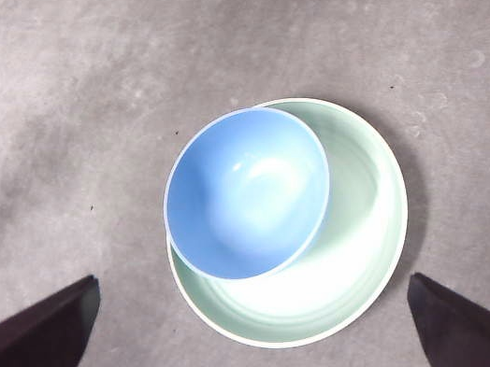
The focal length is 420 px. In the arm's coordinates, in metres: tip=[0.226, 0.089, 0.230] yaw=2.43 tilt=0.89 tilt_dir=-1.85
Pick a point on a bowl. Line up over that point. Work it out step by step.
Bowl: at (247, 192)
Going straight down, the gripper lands at: (387, 338)
Offset right in the image ≈ -0.104 m
Offset up in the image ≈ 0.122 m
Image right, in the arm's axes = (cos(yaw), sin(yaw)) = (cos(2.43), sin(2.43)) = (-0.757, 0.653)
Image up, in the arm's axes = (-sin(yaw), cos(yaw)) = (-0.653, -0.757)
Move = offset right × image right + offset up × image up = -0.104 × (-0.757, 0.653) + 0.122 × (-0.653, -0.757) = (-0.001, -0.160) m
Goal = tip + move = (0.226, 0.089) + (-0.001, -0.160) = (0.225, -0.071) m
Distance to move = √((-0.001)² + (-0.160)²) = 0.160 m
Lined up to begin with (within 0.02 m)? 0.160 ≥ 0.02, so no
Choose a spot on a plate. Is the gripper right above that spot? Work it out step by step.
Plate: at (358, 272)
Going straight down, the gripper lands at: (387, 338)
Offset right in the image ≈ -0.014 m
Offset up in the image ≈ 0.046 m
Image right, in the arm's axes = (cos(yaw), sin(yaw)) = (cos(2.43), sin(2.43)) = (-0.757, 0.653)
Image up, in the arm's axes = (-sin(yaw), cos(yaw)) = (-0.653, -0.757)
Move = offset right × image right + offset up × image up = -0.014 × (-0.757, 0.653) + 0.046 × (-0.653, -0.757) = (-0.019, -0.044) m
Goal = tip + move = (0.226, 0.089) + (-0.019, -0.044) = (0.207, 0.045) m
Distance to move = √((-0.019)² + (-0.044)²) = 0.048 m
Lined up (within 0.02 m)? 0.048 ≥ 0.02, so no
